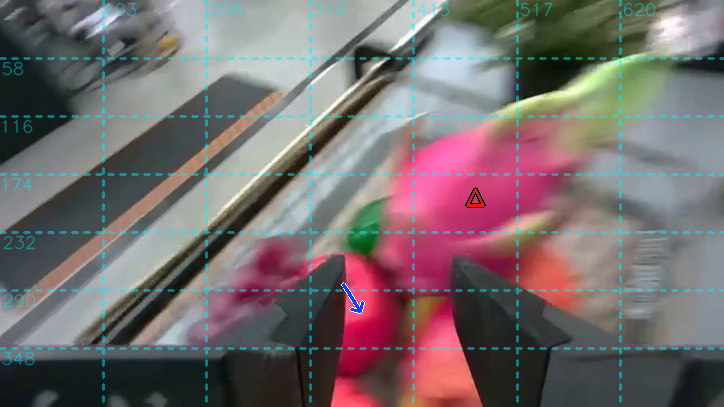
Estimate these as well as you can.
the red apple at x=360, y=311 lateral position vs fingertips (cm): 1.3 to the left
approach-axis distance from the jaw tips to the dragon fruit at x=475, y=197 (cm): 7.6
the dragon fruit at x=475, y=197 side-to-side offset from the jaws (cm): 4.4 to the right
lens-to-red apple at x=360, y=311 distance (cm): 21.9
